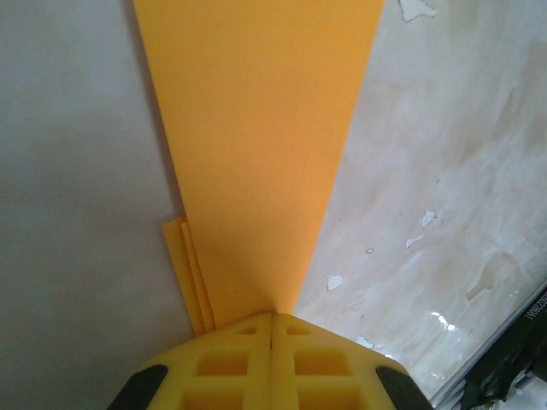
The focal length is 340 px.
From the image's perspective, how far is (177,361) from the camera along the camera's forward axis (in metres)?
0.066

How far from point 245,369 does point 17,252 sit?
49 mm

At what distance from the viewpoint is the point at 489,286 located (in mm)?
196

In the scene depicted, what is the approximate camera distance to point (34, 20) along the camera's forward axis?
0.045m

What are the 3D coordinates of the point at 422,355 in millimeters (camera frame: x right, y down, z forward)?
(80, 77, 173)

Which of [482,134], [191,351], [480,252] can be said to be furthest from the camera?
[480,252]

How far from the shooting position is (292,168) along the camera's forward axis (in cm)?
7.4

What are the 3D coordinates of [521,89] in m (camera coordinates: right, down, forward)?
(0.101, -0.047, 0.133)

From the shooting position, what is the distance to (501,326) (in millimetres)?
246

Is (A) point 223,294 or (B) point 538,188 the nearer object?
(A) point 223,294

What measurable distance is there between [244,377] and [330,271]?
0.049 meters

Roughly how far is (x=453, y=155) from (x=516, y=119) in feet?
0.152

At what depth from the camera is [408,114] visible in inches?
3.84

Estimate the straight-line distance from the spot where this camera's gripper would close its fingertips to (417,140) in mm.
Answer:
73

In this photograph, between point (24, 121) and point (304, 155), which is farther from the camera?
point (304, 155)

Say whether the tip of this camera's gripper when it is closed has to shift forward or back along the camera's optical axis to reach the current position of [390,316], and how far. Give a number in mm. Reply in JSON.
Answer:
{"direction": "forward", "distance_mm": 42}

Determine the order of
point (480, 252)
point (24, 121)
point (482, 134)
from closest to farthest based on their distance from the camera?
1. point (24, 121)
2. point (482, 134)
3. point (480, 252)

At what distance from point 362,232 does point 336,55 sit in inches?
2.16

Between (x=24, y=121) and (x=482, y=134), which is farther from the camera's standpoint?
(x=482, y=134)

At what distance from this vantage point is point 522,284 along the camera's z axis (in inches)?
9.38

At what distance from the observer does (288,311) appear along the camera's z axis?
92 millimetres

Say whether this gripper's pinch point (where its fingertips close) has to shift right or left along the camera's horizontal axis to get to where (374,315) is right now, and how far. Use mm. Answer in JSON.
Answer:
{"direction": "right", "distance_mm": 40}

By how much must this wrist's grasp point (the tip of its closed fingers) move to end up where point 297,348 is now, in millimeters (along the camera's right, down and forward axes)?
(6, -4, -22)

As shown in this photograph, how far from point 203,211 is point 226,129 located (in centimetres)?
1.7

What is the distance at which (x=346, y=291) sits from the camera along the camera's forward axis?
111 millimetres

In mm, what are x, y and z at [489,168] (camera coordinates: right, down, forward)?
(94, -17, 141)
